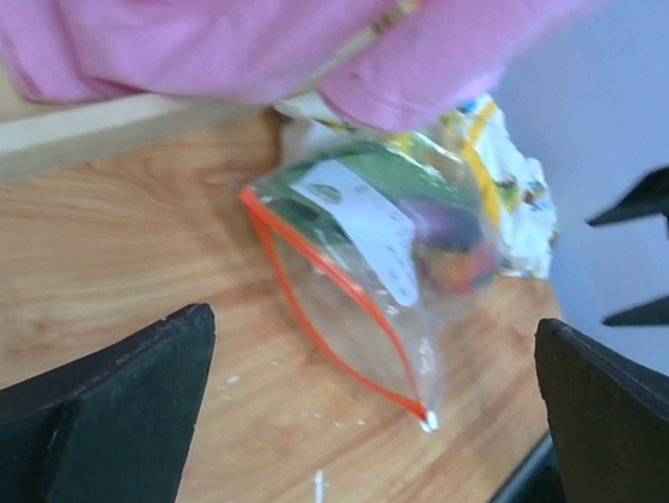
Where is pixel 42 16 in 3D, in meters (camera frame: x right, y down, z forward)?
(-0.184, -0.149, 0.359)

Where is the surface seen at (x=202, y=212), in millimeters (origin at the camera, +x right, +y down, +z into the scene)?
(-96, -29, 411)

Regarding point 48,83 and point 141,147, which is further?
point 141,147

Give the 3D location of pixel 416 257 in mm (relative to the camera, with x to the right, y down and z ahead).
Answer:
(66, 5, 442)

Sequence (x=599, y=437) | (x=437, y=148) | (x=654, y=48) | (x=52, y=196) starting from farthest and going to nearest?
1. (x=654, y=48)
2. (x=437, y=148)
3. (x=52, y=196)
4. (x=599, y=437)

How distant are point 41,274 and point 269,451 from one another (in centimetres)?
18.6

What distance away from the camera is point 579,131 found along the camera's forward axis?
0.814m

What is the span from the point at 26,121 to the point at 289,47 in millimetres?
141

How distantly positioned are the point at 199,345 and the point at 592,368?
9.1cm

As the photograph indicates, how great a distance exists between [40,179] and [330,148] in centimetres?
19.8

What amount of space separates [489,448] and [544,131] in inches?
20.20

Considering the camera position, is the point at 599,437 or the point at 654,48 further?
the point at 654,48

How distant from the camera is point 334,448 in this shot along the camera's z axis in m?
0.426

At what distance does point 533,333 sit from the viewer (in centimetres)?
72.1

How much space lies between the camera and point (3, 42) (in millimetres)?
341

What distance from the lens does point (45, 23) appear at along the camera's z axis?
14.13 inches

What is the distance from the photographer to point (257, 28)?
0.319m

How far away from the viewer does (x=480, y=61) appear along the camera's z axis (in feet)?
0.888

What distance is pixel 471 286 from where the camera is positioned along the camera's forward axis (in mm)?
560

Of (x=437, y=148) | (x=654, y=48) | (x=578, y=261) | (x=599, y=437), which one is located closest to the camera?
(x=599, y=437)

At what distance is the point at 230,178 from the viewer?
44.0cm

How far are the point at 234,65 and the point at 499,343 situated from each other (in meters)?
0.465

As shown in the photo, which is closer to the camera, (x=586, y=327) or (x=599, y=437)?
(x=599, y=437)
